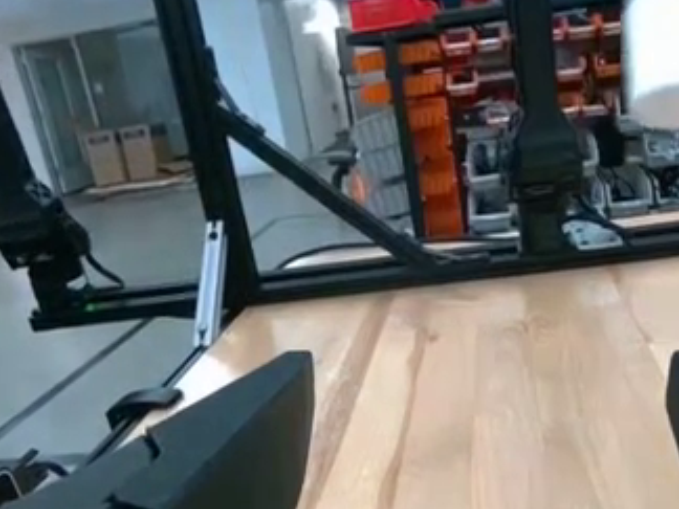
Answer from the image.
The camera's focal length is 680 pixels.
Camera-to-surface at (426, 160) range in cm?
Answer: 283 centimetres
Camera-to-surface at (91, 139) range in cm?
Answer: 546 centimetres
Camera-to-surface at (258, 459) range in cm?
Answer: 8 centimetres
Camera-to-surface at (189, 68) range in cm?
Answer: 76 centimetres
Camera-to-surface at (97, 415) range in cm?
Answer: 280 centimetres
